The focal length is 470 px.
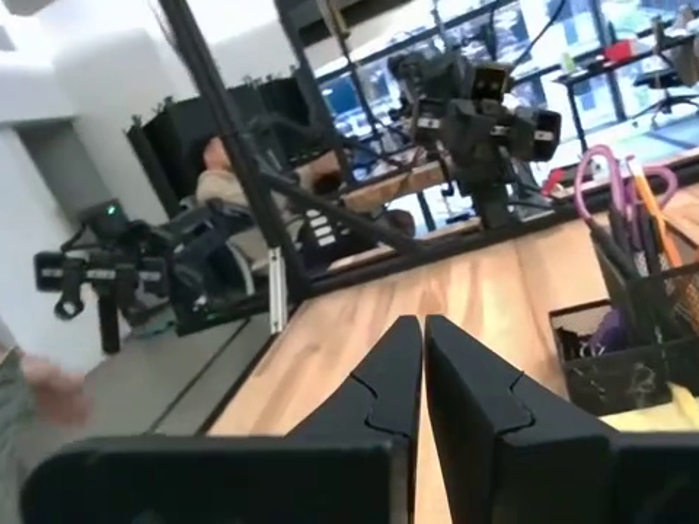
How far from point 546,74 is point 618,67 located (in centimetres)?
53.8

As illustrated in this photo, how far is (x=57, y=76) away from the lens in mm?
3550

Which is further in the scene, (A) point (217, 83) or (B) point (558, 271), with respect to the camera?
(A) point (217, 83)

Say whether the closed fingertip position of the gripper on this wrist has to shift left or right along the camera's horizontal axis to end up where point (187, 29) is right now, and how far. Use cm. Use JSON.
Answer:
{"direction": "left", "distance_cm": 25.3}

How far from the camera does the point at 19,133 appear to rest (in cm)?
340.0

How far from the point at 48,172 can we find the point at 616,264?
4024 millimetres

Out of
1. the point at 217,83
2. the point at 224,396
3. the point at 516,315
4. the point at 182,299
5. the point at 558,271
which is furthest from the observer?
the point at 182,299

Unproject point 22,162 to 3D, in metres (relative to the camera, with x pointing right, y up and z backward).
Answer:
(-2.180, 0.668, -3.308)

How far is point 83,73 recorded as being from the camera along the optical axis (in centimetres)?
352.9

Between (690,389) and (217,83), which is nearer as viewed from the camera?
(690,389)

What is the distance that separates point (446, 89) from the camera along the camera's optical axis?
0.591 meters

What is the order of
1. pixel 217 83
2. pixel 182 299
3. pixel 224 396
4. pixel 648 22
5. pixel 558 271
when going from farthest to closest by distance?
pixel 648 22 > pixel 182 299 > pixel 217 83 > pixel 224 396 > pixel 558 271

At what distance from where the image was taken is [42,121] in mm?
3560

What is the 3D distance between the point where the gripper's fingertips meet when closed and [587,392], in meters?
0.270

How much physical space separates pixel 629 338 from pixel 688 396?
0.177 feet

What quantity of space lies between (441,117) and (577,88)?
12.013 feet

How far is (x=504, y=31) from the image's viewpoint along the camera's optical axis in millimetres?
3616

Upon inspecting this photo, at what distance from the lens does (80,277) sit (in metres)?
0.754

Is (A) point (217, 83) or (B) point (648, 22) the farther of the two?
(B) point (648, 22)

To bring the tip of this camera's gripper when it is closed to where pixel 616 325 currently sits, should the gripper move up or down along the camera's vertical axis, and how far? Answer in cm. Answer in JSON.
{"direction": "down", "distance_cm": 3.1}

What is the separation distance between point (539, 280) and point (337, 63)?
8.375 feet

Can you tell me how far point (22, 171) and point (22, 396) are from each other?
3.763m

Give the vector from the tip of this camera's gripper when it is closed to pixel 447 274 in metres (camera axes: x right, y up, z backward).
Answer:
(0.127, 0.000, -0.581)

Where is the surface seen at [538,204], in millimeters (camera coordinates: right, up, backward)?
(292, 89, -708)

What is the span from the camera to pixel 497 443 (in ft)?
0.188

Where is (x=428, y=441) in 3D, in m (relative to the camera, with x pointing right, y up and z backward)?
(0.064, -0.143, -0.372)

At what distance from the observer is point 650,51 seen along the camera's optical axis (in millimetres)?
3439
